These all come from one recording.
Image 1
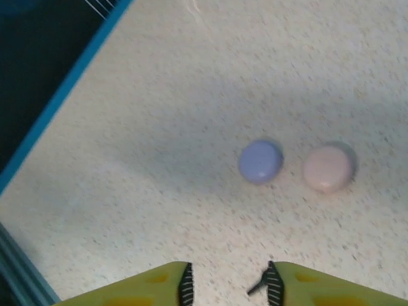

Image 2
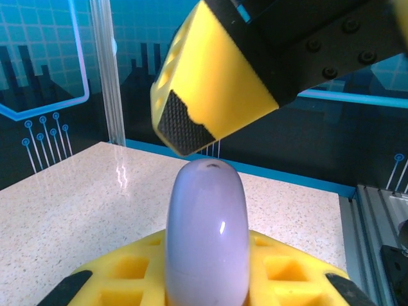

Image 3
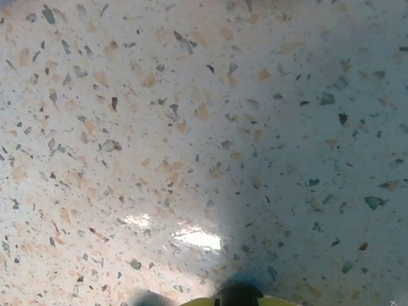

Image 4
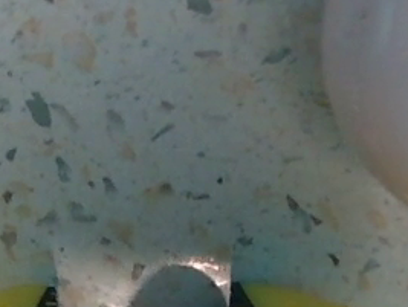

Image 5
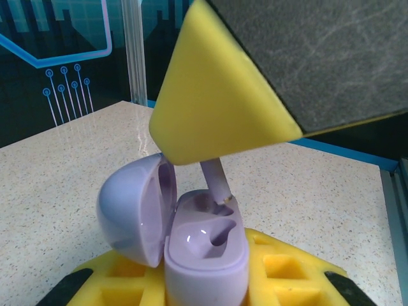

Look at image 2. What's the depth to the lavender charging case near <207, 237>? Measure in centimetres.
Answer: Roughly 5.2 centimeters.
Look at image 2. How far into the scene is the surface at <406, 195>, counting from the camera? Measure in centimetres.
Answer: I'd say 56.7 centimeters.
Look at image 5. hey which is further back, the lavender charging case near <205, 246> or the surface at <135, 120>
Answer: The surface at <135, 120> is the more distant one.
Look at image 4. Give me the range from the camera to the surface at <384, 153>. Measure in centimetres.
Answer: The camera is 6.9 centimeters from the surface at <384, 153>.
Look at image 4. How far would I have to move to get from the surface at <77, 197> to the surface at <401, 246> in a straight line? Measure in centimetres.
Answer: About 4.8 centimeters.
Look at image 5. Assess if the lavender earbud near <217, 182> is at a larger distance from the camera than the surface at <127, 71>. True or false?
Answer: false
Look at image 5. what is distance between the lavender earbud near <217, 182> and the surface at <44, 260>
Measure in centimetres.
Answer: 31.6 centimeters
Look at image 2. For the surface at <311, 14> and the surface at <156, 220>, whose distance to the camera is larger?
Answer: The surface at <156, 220> is farther.
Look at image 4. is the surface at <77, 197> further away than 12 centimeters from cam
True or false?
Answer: false
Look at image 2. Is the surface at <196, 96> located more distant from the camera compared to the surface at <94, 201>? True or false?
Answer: false
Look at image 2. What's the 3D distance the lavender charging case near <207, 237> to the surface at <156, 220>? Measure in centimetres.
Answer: ~45.1 centimeters
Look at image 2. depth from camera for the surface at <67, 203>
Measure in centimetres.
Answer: Its depth is about 51.9 centimeters.
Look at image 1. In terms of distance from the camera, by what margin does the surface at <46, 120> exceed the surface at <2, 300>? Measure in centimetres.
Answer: About 23.5 centimeters.
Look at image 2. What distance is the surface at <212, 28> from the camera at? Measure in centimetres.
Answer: Depth: 9.7 centimeters.
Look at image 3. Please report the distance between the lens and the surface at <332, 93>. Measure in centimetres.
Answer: About 8.3 centimeters.
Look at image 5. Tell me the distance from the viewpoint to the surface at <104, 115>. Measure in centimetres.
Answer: Maybe 67.3 centimeters.
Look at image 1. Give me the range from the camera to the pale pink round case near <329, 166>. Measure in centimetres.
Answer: Close to 30.0 centimeters.
